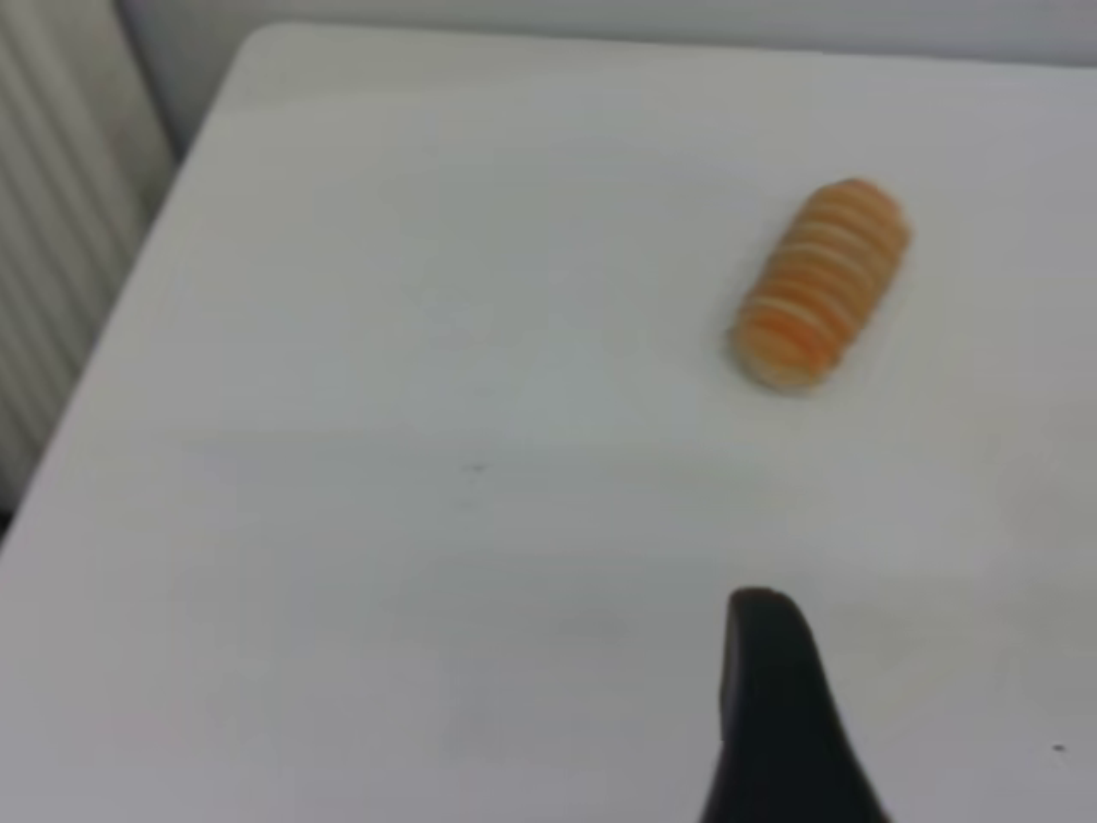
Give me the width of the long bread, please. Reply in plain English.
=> The long bread is approximately 6.5 cm in width.
